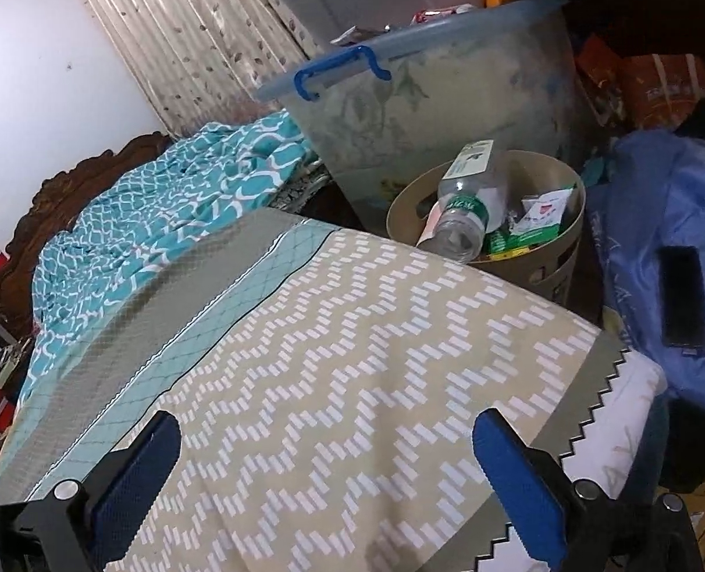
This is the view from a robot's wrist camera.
camera distance: the surface at (470, 196) less than the surface at (483, 546)? Answer yes or no.
=> no
Estimate depth: the surface at (535, 379). (in mm) Leave out the unit.
=> 164
Is the distance from the camera to the surface at (594, 152) smaller than the distance from the camera to the surface at (102, 346)? Answer yes or no.
=> no
What's the depth of the surface at (591, 158) in this frame, in mm? Leave out the unit.
=> 613
